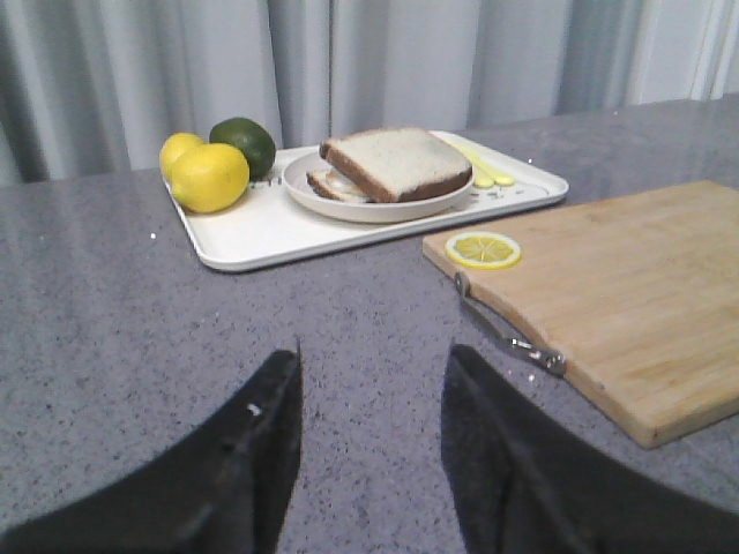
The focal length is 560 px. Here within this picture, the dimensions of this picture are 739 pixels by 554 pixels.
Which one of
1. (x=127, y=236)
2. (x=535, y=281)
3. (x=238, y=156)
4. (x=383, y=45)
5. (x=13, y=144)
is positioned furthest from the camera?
(x=383, y=45)

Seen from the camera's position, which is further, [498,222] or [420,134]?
[420,134]

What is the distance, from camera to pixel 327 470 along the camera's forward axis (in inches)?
10.90

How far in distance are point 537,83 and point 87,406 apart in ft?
2.596

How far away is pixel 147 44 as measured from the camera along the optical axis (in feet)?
2.109

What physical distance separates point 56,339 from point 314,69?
1.544ft

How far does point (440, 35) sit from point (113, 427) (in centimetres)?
67.7

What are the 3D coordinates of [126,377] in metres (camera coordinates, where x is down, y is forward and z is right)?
(0.075, 0.339, -0.145)

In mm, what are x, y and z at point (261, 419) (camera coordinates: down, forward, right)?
(26, 86, -17)

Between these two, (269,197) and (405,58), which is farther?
(405,58)

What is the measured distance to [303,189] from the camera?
58.9 cm

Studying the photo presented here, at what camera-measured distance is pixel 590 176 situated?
0.650 m

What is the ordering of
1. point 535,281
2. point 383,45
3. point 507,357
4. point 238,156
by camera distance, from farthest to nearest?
point 383,45, point 238,156, point 535,281, point 507,357

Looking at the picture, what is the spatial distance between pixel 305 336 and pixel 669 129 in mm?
679

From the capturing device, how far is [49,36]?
1.996 feet

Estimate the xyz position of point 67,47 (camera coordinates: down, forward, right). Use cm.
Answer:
(-22.4, 62.7, -33.3)

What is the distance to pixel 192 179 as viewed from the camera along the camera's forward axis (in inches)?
20.60

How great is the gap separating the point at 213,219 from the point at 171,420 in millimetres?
268

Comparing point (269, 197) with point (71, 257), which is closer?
point (71, 257)

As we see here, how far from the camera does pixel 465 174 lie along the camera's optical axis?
56.5cm

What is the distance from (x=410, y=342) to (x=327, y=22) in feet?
1.606

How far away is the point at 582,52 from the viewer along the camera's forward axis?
913 millimetres

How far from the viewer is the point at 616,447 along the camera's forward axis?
28.7 cm
